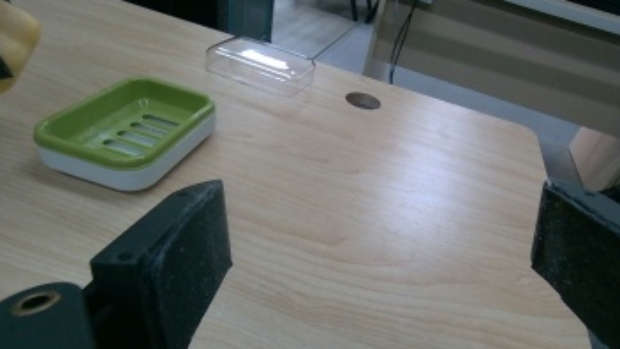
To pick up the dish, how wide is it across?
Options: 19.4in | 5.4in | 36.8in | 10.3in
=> 5.4in
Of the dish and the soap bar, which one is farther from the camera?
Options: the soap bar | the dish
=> the dish
